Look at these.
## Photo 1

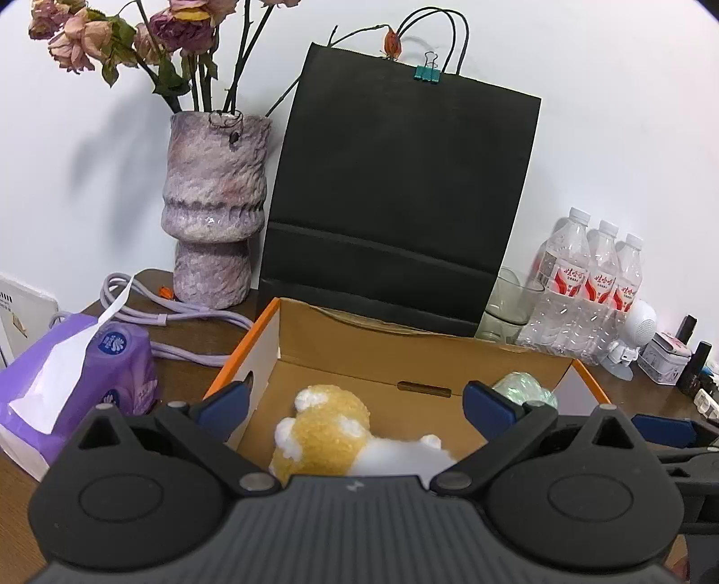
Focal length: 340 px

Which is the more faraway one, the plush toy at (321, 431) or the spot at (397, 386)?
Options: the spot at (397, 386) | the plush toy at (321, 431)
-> the spot at (397, 386)
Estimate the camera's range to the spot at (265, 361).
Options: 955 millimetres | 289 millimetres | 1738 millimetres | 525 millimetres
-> 289 millimetres
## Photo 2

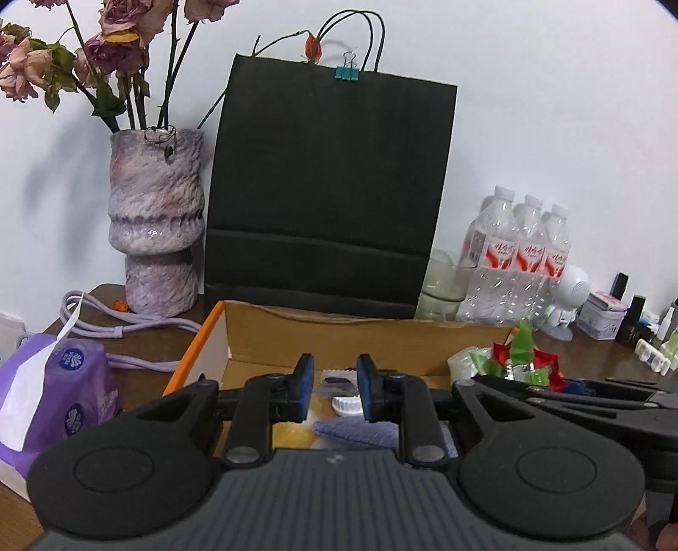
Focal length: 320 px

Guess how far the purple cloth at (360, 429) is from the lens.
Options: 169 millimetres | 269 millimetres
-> 169 millimetres
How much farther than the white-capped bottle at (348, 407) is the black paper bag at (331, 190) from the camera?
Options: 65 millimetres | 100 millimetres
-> 65 millimetres
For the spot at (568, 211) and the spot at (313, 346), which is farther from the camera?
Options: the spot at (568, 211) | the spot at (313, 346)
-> the spot at (568, 211)
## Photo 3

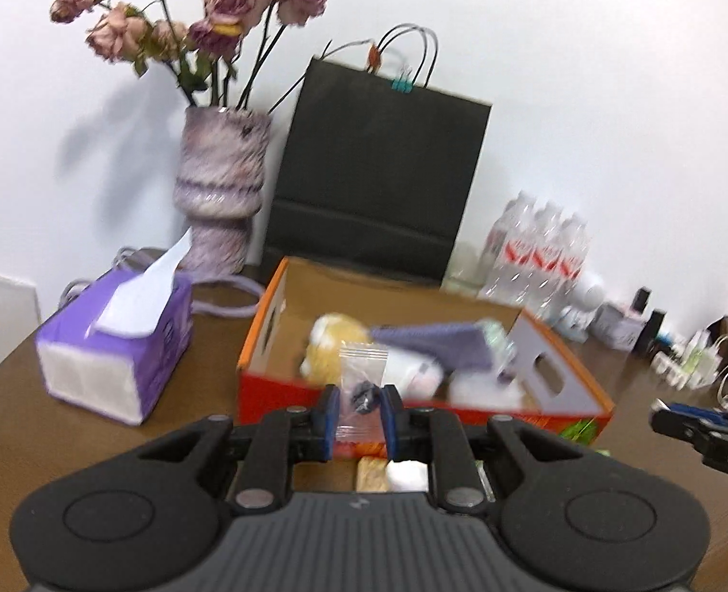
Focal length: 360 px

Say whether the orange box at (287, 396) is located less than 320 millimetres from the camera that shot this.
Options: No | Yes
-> Yes
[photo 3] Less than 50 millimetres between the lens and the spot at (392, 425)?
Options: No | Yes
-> No
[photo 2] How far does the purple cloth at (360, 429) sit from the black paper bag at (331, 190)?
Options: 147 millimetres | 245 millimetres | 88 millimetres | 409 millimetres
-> 245 millimetres
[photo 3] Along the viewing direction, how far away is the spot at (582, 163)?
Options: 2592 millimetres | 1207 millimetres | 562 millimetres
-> 562 millimetres
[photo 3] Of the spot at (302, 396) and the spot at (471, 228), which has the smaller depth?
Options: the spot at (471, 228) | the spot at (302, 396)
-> the spot at (302, 396)
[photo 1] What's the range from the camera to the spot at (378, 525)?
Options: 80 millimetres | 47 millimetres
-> 47 millimetres
